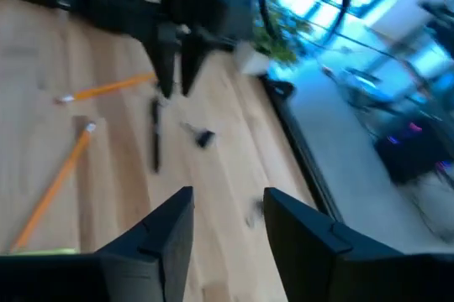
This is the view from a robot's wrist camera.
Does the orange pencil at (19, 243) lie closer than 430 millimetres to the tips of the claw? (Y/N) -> Y
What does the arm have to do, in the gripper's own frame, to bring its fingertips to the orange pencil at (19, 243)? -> left by 198 millimetres, down by 126 millimetres, forward by 125 millimetres
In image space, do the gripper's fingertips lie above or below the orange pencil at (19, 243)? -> above
